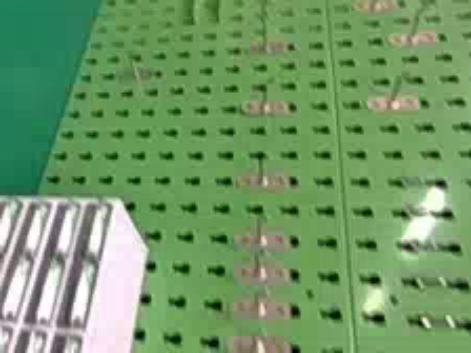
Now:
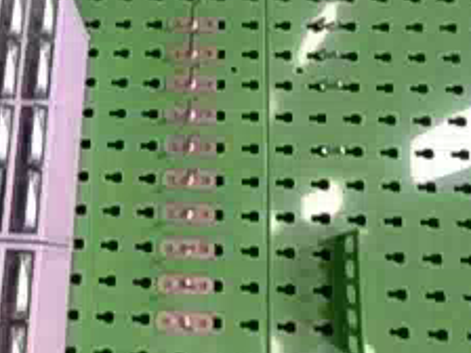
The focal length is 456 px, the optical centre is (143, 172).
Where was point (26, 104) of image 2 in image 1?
[59, 333]
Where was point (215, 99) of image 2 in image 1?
[288, 331]
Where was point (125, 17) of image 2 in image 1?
[187, 231]
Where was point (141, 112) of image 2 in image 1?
[200, 340]
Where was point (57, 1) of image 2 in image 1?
[108, 220]
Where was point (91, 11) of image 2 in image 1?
[151, 221]
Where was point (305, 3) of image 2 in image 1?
[393, 221]
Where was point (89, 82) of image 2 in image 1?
[145, 299]
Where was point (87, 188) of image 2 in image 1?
out of view
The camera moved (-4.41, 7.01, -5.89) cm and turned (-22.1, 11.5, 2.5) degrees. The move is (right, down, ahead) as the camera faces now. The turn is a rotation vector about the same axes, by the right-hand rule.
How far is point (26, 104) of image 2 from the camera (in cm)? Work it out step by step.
Same point in image 1: (59, 333)
Lens distortion: small
Without the rotation = (59, 333) rotated by (22.1, -11.5, -2.5) degrees = (-30, 160)
Disparity in x = -30 - 26 = -56 px
Pixels from centre = -30 - 143 = -173 px
Depth = (focal length * move right - pixels from centre * move ahead) / disparity = (456 * (-4.41) - (-173) * (-5.89)) / (-56) = (-2010.96 - 1018.97) / (-56) = -3029.93 / (-56) = 54.1 cm
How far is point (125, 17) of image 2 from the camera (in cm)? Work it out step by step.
Same point in image 1: (187, 231)
Lens distortion: small
Without the rotation = (187, 231) rotated by (22.1, -11.5, -2.5) degrees = (93, 52)
Disparity in y = 52 - 17 = 35 px
Pixels from centre = 52 - 172 = -120 px
Depth = (focal length * move down - pixels from centre * move ahead) / disparity = (456 * 7.01 - (-120) * (-5.89)) / 35 = (3196.56 - 706.8) / 35 = 2489.76 / 35 = 71.1 cm
